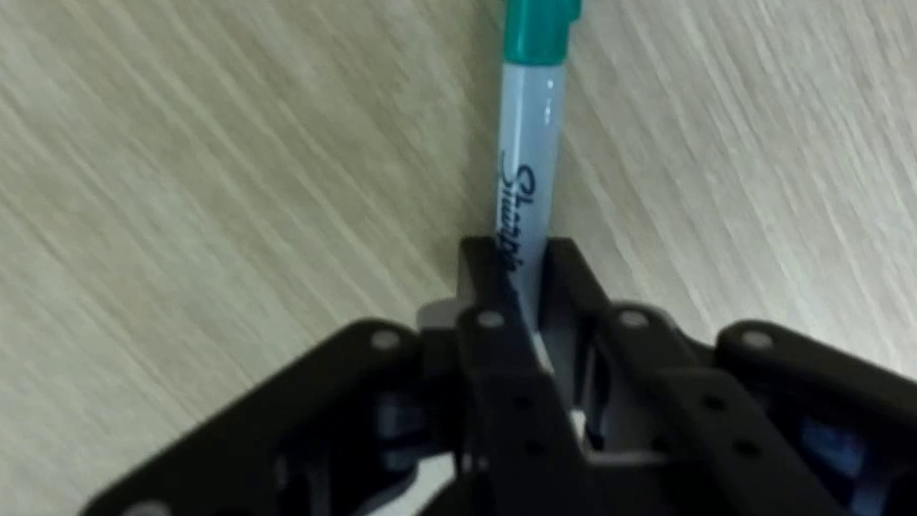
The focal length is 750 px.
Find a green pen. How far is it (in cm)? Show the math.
Pixel: (534, 81)
Edge pixels: (501, 78), (565, 84)
Size in pixels = sqrt((565 - 501)**2 + (84 - 78)**2) = 64 px
Actual size ~ 1.3 cm
Depth = focal length * actual size / size in pixels = 750 * 1.3 / 64 = 15.2 cm
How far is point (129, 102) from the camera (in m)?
0.15
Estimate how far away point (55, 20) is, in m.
0.15
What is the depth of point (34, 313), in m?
0.17
